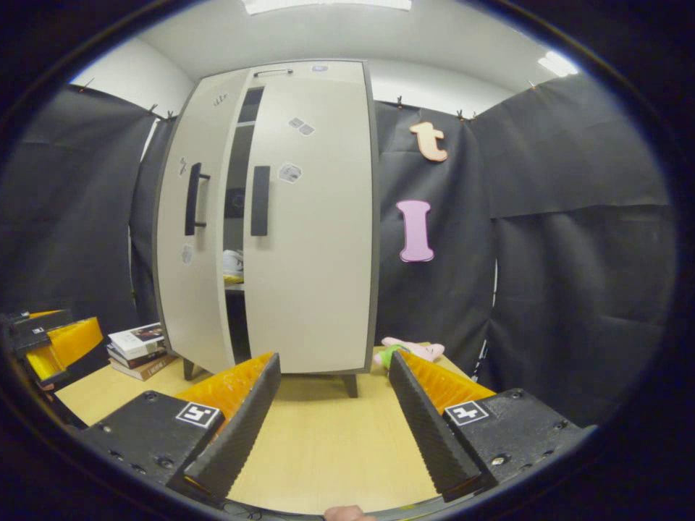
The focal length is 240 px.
the spot at pixel (501, 266) depth (from camera) (centimetres): 98.7
the spot at pixel (397, 264) depth (from camera) (centimetres): 103.0
sensor-to-spot at pixel (173, 142) distance (centimetres): 39.0
